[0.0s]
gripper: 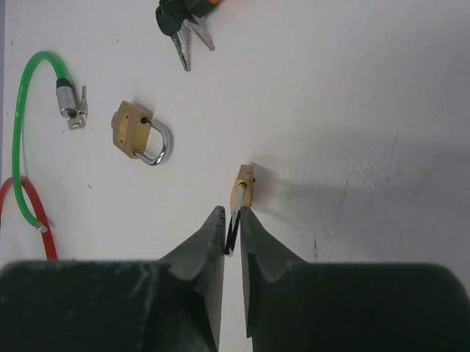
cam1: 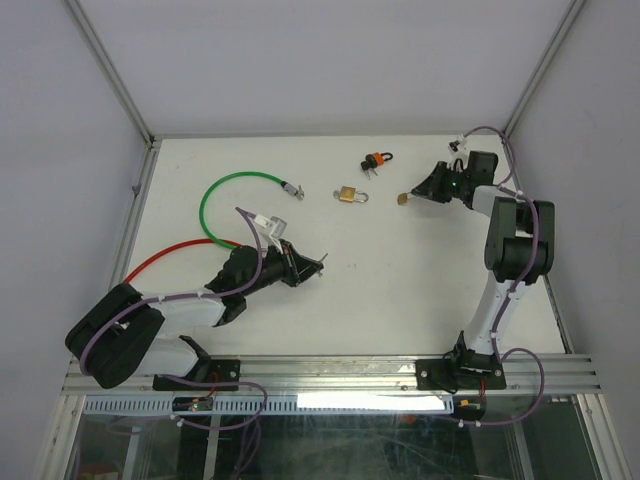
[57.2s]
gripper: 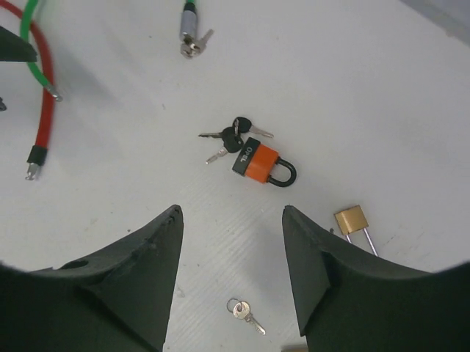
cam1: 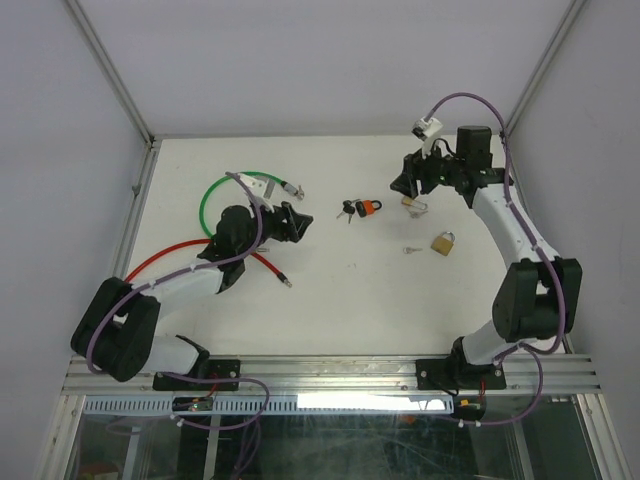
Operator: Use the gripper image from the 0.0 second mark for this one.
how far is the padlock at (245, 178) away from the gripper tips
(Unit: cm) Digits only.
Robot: 3.7
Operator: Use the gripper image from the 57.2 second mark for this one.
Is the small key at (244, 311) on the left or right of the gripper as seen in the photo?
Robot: right
